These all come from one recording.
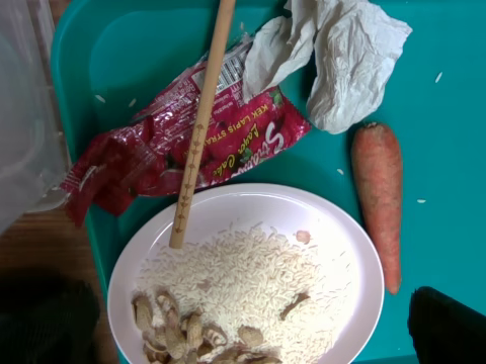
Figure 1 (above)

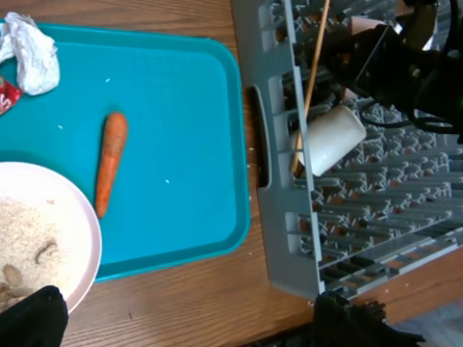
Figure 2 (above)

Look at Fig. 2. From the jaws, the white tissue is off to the left as seen in the photo.
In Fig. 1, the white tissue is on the right.
